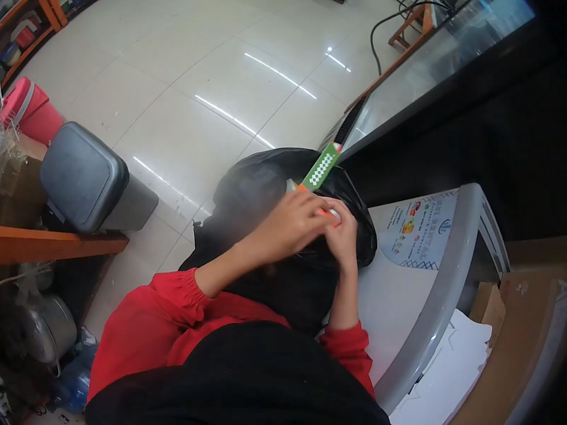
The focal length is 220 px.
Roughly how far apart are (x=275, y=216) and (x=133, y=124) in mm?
1072

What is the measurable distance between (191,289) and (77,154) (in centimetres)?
53.1

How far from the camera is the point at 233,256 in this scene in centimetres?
29.7

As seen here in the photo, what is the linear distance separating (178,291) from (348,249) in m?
0.28

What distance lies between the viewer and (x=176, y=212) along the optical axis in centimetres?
91.6

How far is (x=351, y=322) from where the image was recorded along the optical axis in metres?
0.36

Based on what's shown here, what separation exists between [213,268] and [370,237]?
1.386 feet

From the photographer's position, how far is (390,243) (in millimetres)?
546

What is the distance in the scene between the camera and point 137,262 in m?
0.81

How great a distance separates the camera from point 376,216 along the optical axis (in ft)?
2.33

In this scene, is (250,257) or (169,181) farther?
(169,181)

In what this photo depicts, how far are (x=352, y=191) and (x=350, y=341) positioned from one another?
0.39 m

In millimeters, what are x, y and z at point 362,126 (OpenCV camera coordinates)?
(296, -312, 726)

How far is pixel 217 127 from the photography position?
983 millimetres

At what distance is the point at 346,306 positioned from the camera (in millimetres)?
358

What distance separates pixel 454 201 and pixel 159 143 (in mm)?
1172

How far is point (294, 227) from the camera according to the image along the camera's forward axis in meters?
0.29

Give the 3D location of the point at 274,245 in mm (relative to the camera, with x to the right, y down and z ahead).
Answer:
(-12, 44, 291)

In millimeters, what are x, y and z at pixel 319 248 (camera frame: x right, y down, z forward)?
(83, 82, 490)
